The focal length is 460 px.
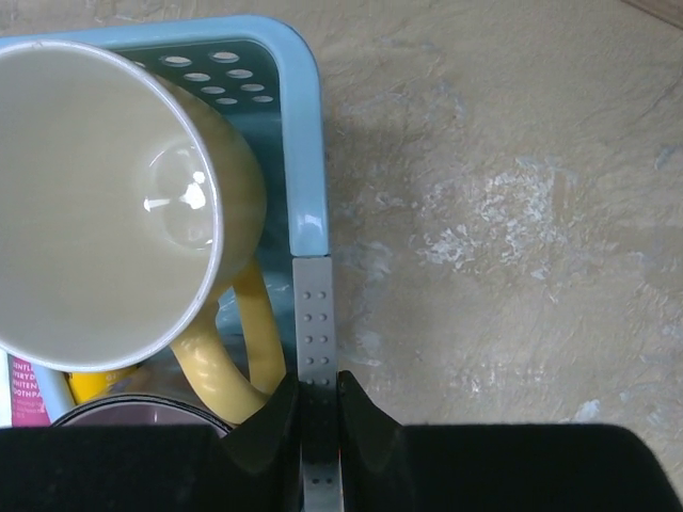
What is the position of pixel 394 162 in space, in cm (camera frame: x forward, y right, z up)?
(20.5, 2.3, 4.1)

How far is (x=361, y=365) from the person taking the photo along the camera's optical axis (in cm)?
21.8

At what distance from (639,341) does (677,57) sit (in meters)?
0.120

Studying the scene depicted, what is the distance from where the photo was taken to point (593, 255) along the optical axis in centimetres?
20.4

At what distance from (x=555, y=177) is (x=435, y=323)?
82 mm

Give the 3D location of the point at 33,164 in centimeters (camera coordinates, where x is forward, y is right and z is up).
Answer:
(13.1, -9.0, 2.7)

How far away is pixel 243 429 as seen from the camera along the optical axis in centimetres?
8.9

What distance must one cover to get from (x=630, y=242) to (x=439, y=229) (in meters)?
0.081

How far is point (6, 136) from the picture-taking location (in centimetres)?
12.3

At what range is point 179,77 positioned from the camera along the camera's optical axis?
0.142 metres

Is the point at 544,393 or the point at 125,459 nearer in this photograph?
the point at 125,459

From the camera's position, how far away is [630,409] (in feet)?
0.695

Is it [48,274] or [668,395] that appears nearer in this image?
[48,274]

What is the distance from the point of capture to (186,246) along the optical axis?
0.167 meters

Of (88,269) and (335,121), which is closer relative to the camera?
(88,269)

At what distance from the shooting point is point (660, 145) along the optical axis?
0.196 meters

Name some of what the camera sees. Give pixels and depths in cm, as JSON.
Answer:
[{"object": "yellow mug", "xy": [69, 203], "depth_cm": 14.2}]

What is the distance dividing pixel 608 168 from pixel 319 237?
0.145 m
